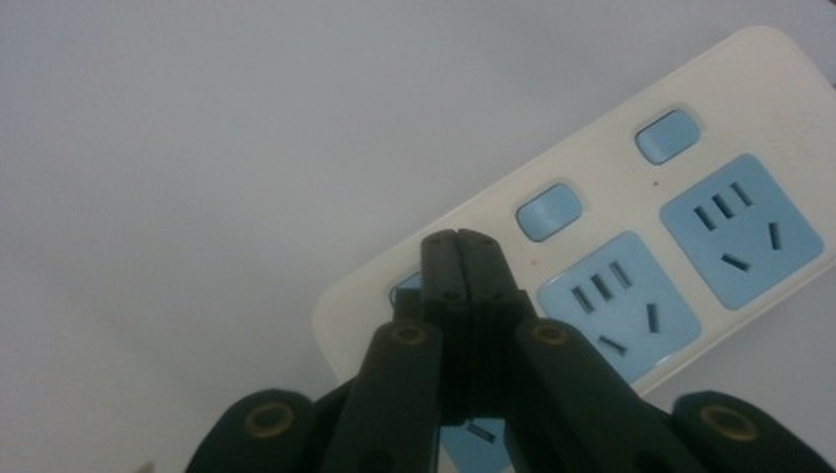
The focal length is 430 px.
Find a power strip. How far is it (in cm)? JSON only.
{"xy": [659, 223], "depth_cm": 12.0}
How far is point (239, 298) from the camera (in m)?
0.149
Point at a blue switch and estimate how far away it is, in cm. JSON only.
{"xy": [669, 136], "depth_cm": 12.5}
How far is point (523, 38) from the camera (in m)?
0.163
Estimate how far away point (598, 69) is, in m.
0.160
